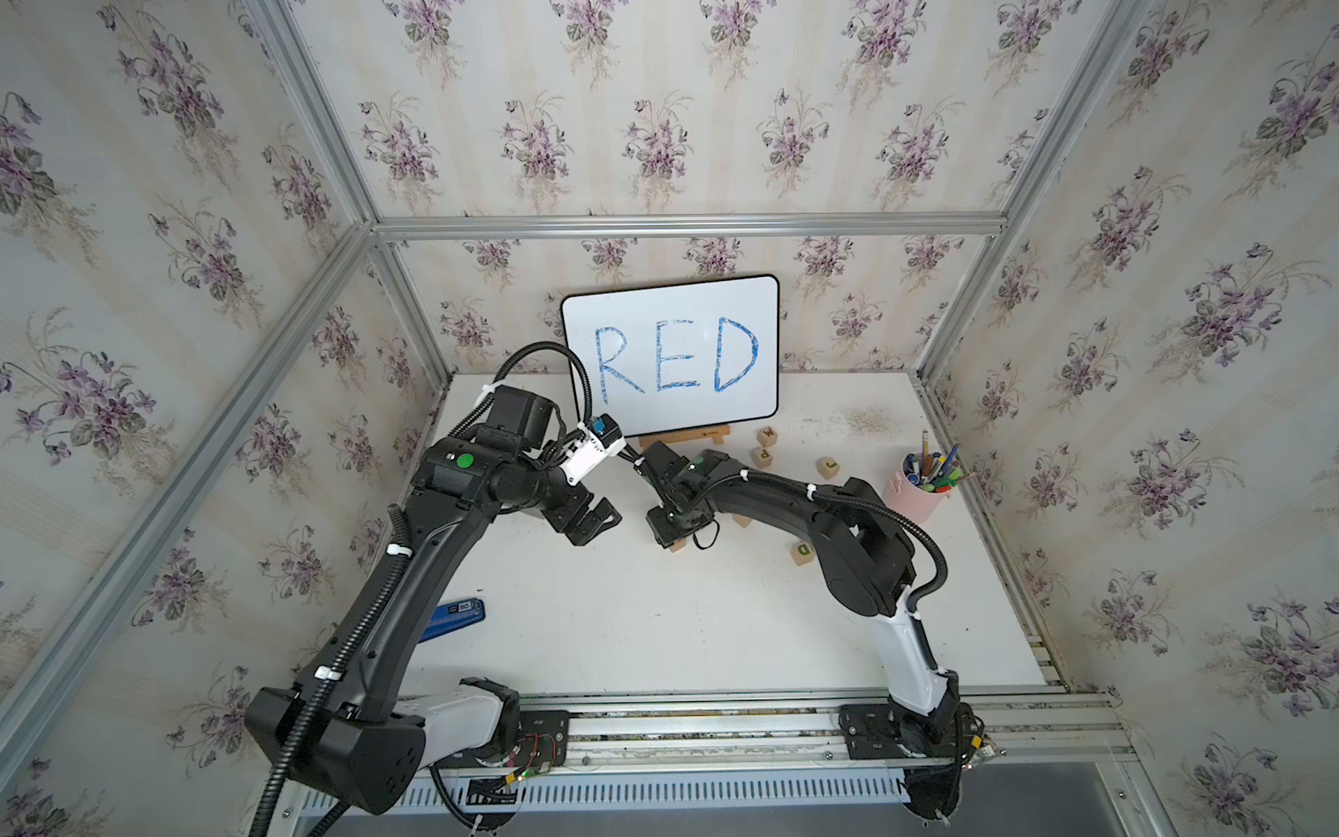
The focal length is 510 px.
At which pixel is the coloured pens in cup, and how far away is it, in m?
(930, 472), 0.928 m
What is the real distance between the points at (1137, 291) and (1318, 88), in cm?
26.1
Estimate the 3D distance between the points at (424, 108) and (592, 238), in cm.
33.8
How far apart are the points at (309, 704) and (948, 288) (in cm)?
123.3
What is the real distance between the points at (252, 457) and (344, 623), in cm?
45.4
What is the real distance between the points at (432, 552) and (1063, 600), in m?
0.998
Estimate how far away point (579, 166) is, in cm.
91.1
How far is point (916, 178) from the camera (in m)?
0.932
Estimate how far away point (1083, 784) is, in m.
0.724
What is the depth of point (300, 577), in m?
0.795
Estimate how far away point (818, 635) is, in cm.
84.4
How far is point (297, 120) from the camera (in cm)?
78.3
